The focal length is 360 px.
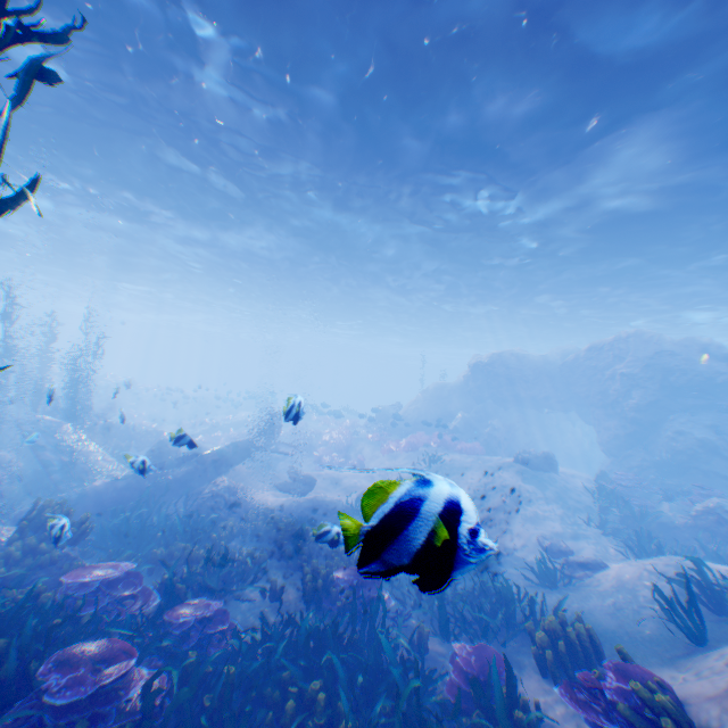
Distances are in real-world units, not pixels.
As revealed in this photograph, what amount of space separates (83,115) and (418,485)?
621 inches

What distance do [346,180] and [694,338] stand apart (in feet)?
65.1

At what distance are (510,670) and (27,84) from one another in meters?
8.35

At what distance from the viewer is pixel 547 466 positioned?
17.6 metres

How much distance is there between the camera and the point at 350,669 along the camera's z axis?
6.16 metres

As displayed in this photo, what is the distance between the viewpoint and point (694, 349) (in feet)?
62.4

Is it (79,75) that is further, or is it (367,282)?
(367,282)

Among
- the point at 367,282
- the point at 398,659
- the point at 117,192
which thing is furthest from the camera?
the point at 367,282

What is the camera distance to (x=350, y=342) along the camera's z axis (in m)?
62.4

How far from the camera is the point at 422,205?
14.7 meters

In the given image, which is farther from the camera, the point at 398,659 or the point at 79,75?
the point at 79,75

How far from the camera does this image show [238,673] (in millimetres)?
5652

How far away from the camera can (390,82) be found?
9.02 meters

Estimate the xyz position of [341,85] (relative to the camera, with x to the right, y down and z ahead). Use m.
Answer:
(-0.57, -7.09, 9.27)

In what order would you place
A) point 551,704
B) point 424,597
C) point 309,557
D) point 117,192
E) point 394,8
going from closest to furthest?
point 551,704
point 394,8
point 424,597
point 309,557
point 117,192

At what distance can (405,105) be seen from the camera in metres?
9.69

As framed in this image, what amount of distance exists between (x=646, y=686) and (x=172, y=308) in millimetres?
51358

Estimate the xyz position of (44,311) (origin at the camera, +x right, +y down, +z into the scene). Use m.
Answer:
(-54.40, -9.02, 62.06)

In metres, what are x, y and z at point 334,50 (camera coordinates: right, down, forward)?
(-0.66, -7.16, 8.32)

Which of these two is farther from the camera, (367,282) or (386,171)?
(367,282)

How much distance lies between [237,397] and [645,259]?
4039 cm

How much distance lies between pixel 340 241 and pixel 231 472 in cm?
1264

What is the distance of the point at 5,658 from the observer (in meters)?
4.56
